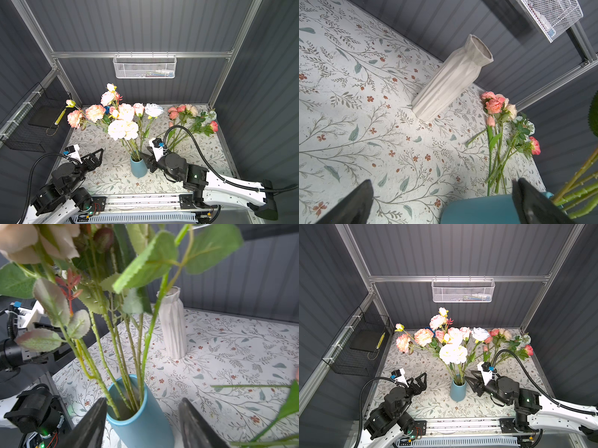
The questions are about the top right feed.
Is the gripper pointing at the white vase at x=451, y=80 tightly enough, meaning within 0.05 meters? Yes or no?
yes
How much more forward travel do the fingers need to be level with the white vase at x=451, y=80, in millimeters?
That'd be 247 millimeters.
